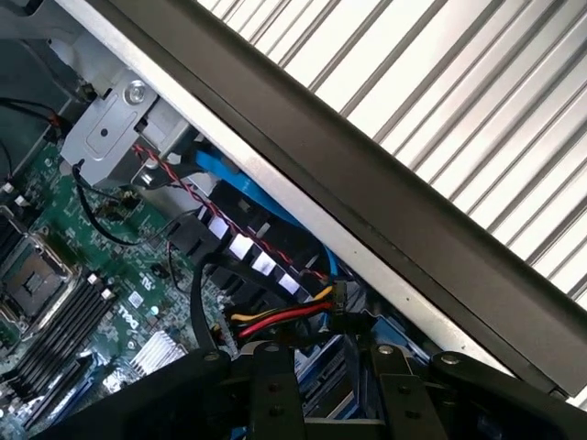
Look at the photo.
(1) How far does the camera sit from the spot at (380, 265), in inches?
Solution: Its depth is about 6.0 in.
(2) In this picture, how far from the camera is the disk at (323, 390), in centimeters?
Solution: Estimated at 17.2 cm.
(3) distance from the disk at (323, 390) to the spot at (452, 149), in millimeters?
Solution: ~240 mm
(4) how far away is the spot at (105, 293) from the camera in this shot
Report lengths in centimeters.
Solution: Estimated at 33.3 cm.
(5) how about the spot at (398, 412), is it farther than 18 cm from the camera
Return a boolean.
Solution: false
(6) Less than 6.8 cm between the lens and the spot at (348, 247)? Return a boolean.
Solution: false
